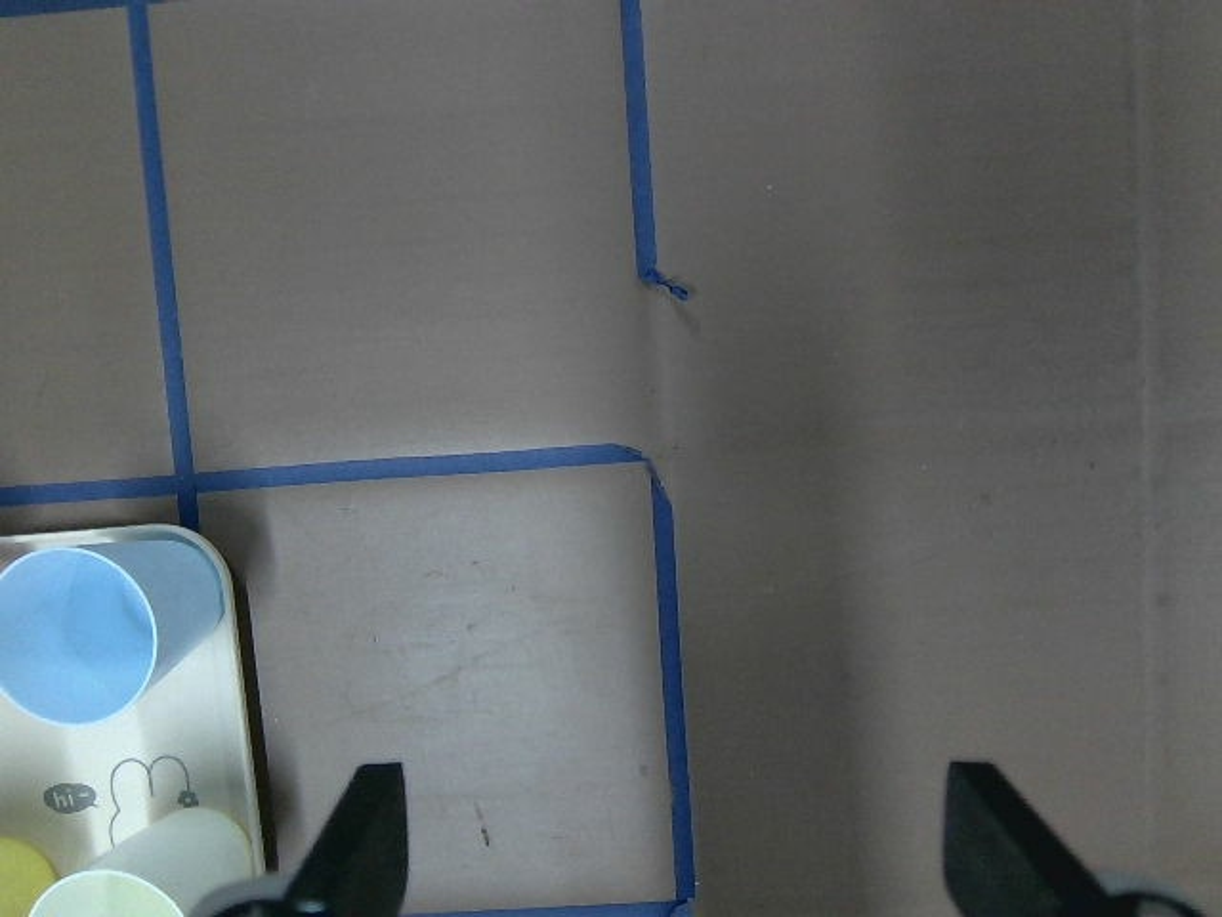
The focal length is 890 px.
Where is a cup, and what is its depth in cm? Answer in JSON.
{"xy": [100, 619], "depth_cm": 43.5}
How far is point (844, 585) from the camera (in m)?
0.445
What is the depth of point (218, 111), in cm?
43.4
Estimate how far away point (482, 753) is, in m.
0.456
